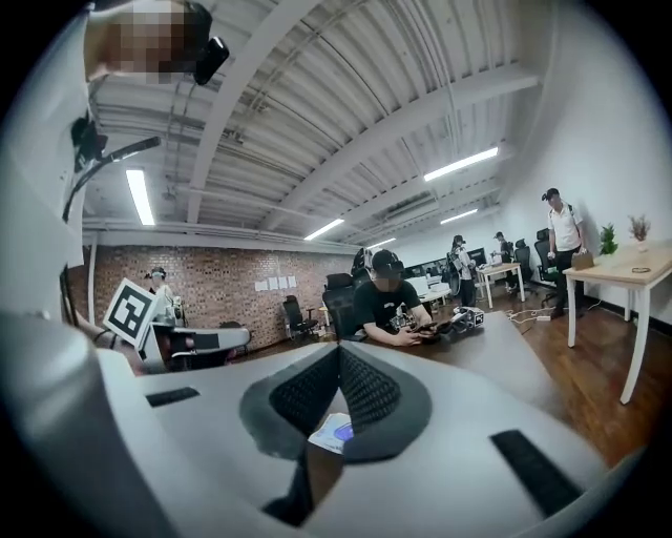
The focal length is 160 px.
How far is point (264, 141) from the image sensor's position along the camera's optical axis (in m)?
1.619

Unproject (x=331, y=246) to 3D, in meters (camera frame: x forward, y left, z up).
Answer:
(5.444, 0.183, 0.659)

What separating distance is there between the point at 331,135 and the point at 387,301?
213.4 centimetres

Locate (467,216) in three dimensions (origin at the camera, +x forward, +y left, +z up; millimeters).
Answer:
(3855, -3944, 1456)

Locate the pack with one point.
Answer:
[334, 431]

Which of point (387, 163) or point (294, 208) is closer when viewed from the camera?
point (387, 163)

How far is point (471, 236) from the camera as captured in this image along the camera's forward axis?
3843 mm

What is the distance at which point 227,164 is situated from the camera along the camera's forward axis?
1.775 metres

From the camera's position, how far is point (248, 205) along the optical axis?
288.0cm

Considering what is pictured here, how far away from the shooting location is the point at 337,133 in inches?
68.60

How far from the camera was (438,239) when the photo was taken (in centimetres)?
434.0

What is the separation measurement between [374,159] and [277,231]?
10.279ft

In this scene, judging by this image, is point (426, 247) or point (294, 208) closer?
point (294, 208)

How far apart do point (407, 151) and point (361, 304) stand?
2.628 m

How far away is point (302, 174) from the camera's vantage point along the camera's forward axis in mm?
2431

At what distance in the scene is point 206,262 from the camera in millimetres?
2782

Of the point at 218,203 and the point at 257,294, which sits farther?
the point at 257,294

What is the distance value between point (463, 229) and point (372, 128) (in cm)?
414.2
